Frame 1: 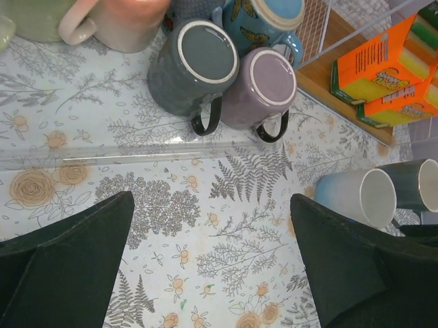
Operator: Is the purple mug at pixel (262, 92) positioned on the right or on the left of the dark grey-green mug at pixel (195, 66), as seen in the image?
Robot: right
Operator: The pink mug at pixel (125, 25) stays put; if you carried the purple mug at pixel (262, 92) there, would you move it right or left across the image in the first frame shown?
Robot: left
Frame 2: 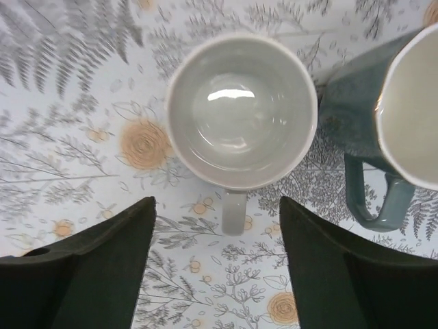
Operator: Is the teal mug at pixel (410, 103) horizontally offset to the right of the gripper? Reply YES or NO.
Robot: YES
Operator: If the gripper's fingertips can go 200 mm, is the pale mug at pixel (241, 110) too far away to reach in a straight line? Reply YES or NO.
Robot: NO
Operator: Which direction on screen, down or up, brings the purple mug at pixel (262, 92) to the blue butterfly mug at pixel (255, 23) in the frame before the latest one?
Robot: up
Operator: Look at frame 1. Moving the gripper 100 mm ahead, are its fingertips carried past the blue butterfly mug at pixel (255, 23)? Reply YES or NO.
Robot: NO
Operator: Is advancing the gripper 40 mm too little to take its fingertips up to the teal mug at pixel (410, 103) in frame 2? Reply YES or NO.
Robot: YES
